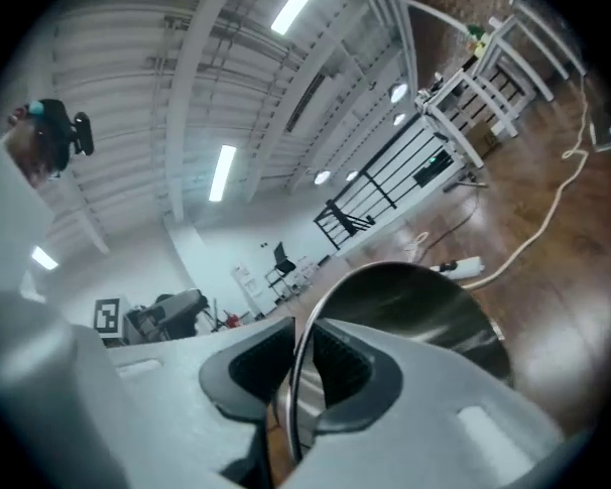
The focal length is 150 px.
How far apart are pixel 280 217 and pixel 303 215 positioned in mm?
878

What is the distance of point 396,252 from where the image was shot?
1015mm

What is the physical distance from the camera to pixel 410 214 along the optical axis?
162.2cm

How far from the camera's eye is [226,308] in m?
2.38

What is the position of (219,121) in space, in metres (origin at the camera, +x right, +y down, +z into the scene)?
(-1.376, -1.950, 1.809)

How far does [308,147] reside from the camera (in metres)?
3.95

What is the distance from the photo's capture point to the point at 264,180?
13.228 feet

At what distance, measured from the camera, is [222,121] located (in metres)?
1.84

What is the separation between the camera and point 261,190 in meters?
4.33

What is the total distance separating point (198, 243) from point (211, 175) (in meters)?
1.39

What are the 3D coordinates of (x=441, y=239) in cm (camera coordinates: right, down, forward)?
(72.1, -2.3, 64.7)

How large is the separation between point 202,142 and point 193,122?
399 millimetres

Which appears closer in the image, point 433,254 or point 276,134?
point 433,254

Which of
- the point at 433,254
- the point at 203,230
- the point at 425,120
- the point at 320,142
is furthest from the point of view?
the point at 320,142

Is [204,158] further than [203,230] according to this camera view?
No

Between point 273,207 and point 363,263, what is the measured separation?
3.58 meters

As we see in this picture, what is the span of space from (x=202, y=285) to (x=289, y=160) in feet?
12.44

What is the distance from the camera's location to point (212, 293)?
234.8 centimetres

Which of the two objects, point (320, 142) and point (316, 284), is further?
point (320, 142)

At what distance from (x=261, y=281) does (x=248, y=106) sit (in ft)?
10.94

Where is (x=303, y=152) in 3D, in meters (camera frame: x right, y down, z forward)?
(-0.047, -2.719, 4.070)

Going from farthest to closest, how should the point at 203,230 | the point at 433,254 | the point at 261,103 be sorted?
the point at 203,230 → the point at 261,103 → the point at 433,254

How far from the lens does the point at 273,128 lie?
2.48 metres
